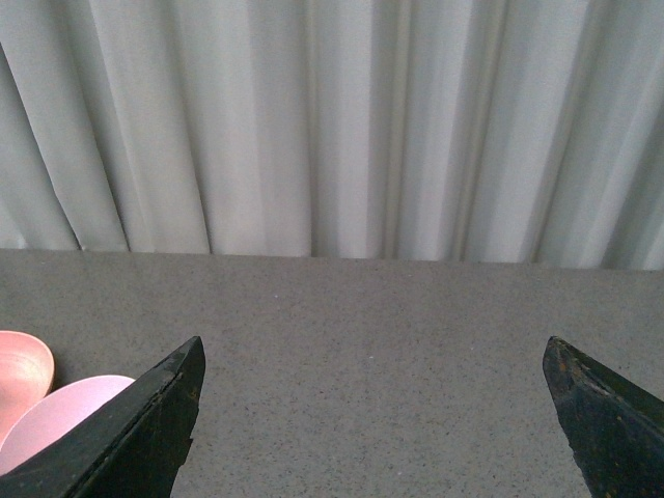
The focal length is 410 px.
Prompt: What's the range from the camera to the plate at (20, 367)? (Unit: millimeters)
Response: 469 millimeters

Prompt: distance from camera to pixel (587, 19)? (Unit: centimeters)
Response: 51 centimeters

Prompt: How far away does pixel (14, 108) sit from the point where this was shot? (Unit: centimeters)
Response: 57 centimeters

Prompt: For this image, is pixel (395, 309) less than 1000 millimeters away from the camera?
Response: Yes

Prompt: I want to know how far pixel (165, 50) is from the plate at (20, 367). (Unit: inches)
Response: 17 inches

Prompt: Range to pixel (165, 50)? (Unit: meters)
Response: 0.53 meters

